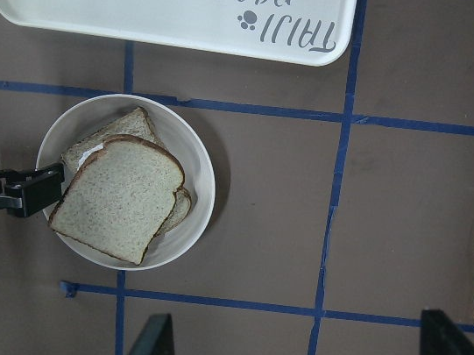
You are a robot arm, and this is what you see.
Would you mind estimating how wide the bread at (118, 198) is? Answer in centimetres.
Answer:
10.2 centimetres
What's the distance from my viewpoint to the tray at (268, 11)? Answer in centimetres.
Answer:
42.8 centimetres
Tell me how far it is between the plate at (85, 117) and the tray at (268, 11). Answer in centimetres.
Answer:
22.8 centimetres
